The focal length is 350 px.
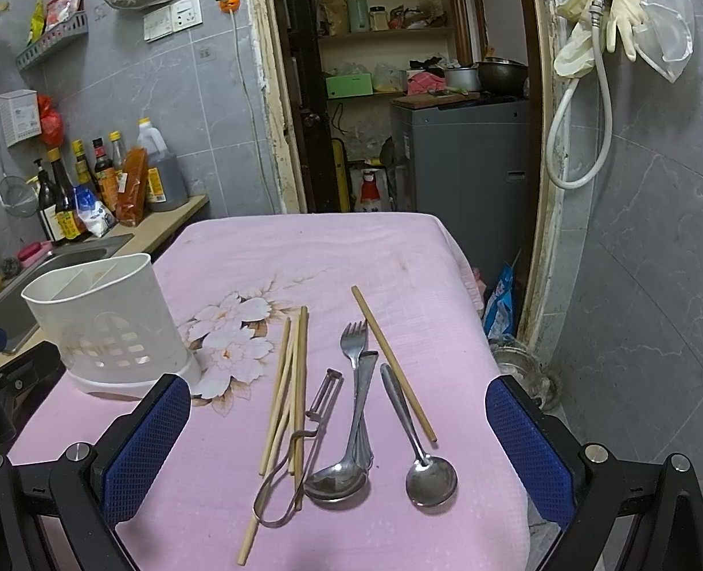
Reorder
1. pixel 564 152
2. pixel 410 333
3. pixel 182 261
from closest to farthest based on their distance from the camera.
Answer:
1. pixel 410 333
2. pixel 182 261
3. pixel 564 152

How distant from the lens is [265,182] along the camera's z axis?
86.1cm

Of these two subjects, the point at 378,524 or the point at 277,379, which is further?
the point at 277,379

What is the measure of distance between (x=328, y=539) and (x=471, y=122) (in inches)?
47.60

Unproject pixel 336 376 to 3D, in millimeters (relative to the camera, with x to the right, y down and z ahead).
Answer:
(-13, 81, 305)

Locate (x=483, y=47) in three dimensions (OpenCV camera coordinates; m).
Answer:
(0.723, -1.251, 1.468)

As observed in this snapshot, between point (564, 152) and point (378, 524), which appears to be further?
point (564, 152)

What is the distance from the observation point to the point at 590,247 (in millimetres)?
826

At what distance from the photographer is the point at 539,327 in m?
1.050

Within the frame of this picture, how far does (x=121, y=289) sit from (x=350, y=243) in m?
0.342

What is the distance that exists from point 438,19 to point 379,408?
6.995 ft

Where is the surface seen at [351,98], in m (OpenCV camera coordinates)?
(0.008, -1.055, 1.801)

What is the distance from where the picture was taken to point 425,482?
20.0 centimetres

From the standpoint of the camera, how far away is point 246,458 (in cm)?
24.1

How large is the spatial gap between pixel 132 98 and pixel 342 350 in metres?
0.903

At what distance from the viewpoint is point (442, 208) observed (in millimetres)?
1238

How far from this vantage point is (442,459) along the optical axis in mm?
214

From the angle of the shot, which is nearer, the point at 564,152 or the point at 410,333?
the point at 410,333

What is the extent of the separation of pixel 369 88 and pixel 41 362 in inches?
76.47

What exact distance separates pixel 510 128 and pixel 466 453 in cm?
118.3

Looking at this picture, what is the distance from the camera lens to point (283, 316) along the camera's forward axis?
0.394 metres

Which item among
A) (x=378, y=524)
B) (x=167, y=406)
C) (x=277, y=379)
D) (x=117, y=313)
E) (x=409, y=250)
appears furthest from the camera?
(x=409, y=250)

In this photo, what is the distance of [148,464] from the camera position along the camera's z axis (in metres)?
0.072
